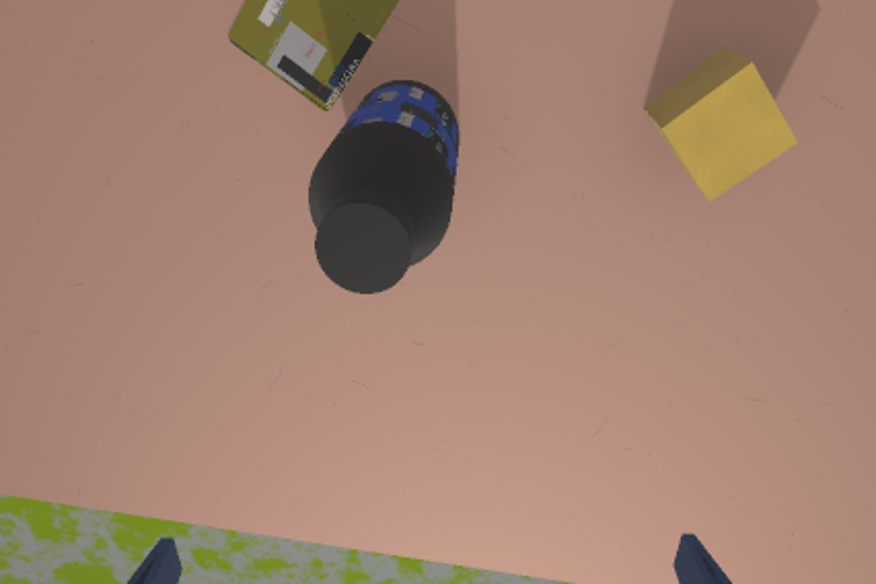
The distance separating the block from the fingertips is 227 mm.
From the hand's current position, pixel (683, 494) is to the right.
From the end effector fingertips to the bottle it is 125 mm.
